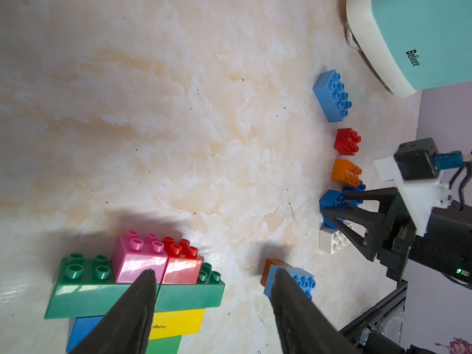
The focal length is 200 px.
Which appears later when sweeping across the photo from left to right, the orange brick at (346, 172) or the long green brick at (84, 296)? The orange brick.
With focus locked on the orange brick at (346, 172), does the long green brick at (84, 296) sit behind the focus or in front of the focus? In front of the focus.
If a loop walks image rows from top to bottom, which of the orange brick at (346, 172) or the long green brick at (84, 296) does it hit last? The long green brick.
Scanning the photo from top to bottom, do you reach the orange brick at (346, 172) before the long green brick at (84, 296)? Yes.
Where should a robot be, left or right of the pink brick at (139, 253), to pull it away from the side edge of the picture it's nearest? Right.
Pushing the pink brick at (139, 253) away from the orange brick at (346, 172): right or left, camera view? Left.
